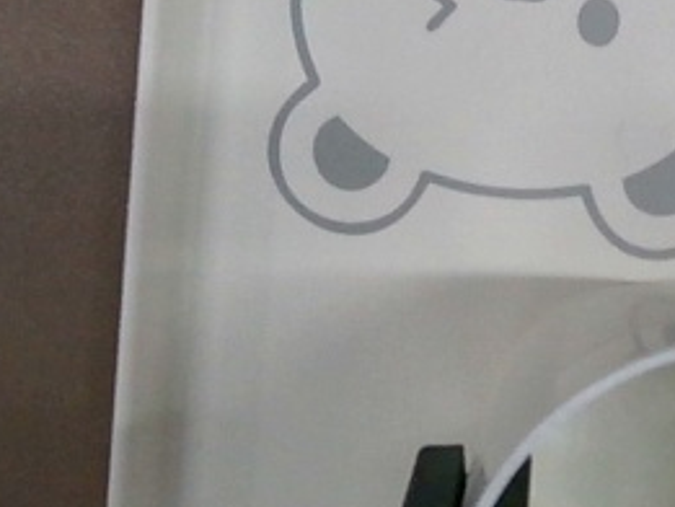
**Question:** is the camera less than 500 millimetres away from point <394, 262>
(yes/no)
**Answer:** yes

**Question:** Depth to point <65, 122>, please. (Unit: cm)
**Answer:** about 21.2 centimetres

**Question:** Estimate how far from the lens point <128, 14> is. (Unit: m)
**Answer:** about 0.208 metres

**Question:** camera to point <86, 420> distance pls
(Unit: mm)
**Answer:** about 219 millimetres

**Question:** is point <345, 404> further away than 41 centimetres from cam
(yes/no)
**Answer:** no

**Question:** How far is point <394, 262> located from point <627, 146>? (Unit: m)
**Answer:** about 0.052 metres

